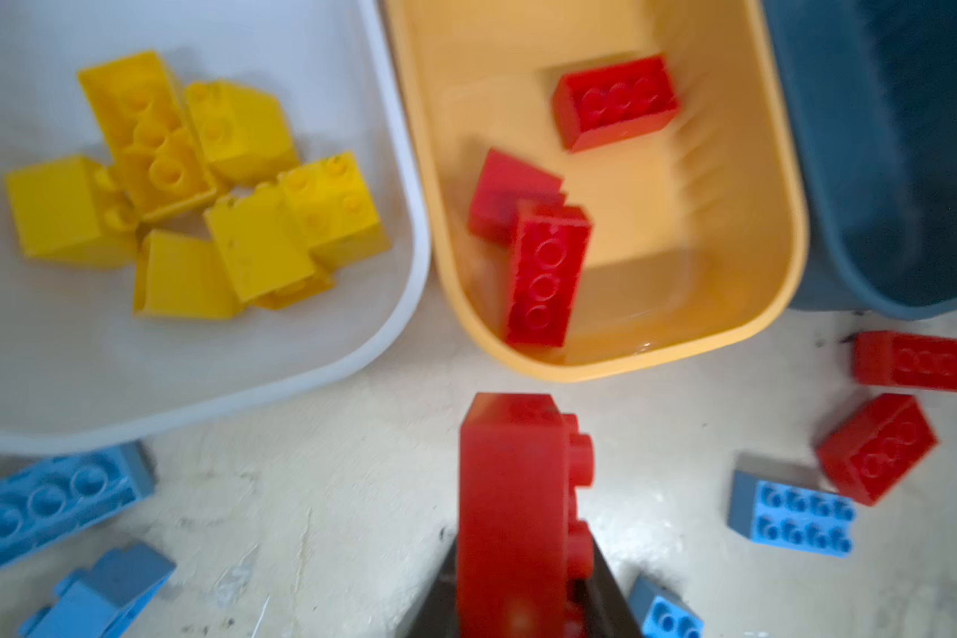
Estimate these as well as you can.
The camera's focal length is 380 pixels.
The depth of the white shallow rounded plastic tub is 17 centimetres.
Measured from the camera, the studs-up blue lego @ (789,517) is 21 centimetres away.
